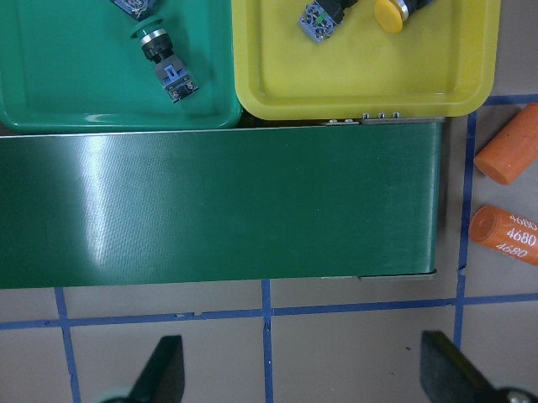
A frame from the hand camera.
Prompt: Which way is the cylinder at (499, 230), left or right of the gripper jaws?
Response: Right.

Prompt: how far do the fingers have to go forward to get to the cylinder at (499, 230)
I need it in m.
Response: 0.27 m.

